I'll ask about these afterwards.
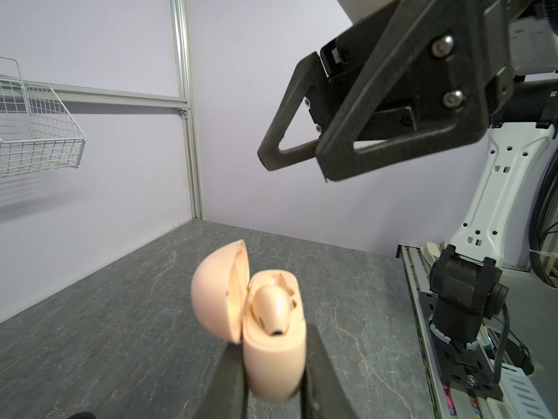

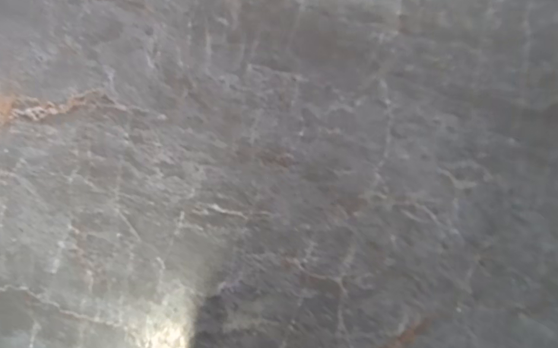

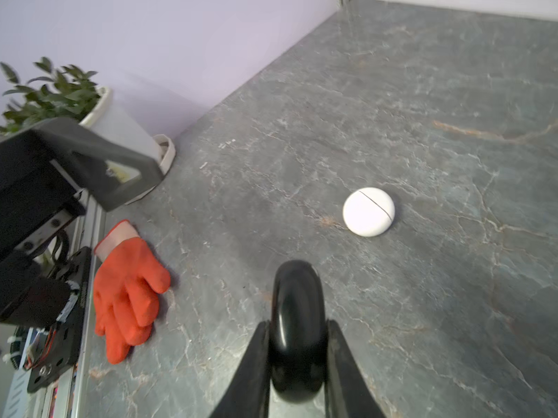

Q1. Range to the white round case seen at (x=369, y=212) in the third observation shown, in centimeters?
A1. 22.4 cm

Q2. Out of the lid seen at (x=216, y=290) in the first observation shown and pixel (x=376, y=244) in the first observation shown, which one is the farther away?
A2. pixel (x=376, y=244) in the first observation shown

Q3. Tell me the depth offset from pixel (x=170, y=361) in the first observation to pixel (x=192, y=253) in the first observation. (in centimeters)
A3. 29.1 cm

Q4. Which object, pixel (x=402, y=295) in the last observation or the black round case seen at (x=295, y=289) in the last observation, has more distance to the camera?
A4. pixel (x=402, y=295) in the last observation

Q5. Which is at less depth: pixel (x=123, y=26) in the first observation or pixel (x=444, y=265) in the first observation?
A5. pixel (x=444, y=265) in the first observation

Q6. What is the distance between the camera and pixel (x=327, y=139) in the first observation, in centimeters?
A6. 9.7 cm

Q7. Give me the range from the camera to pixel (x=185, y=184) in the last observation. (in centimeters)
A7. 43.3 cm

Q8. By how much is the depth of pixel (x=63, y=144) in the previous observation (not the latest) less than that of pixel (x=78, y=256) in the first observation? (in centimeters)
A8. 44.2 cm

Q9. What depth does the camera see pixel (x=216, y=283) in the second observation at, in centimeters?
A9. 10.4 cm

